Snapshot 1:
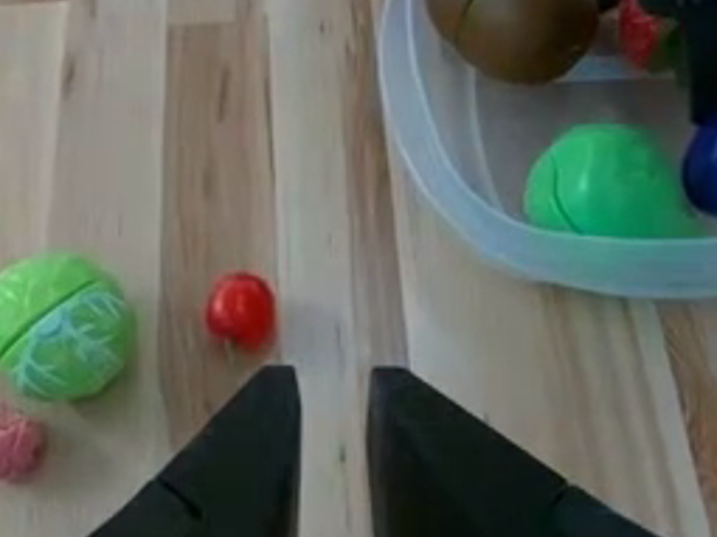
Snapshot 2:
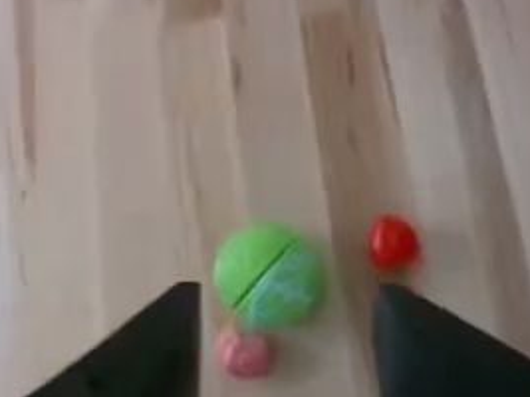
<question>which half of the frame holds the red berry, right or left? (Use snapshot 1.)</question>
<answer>left</answer>
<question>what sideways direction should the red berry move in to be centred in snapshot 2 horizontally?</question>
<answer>left</answer>
